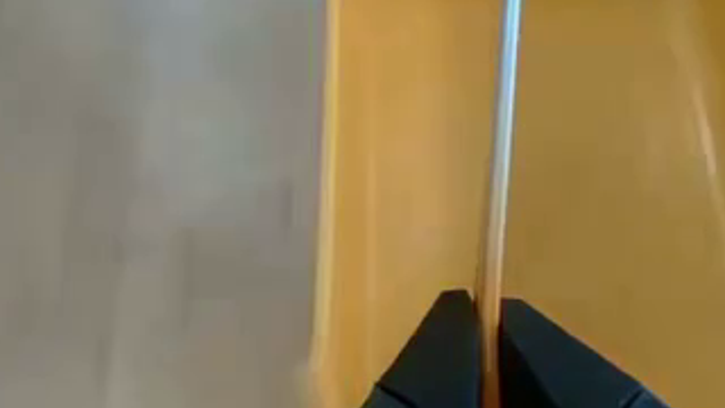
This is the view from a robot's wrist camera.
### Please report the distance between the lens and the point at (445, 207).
About 20.9 cm.

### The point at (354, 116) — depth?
About 21.7 cm.

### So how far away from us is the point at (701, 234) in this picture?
Looks like 20.8 cm.

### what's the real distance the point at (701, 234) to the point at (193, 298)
Close to 14.4 cm.

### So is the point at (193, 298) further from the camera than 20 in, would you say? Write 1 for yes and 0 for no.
0

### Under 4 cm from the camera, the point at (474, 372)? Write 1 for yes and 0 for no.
0

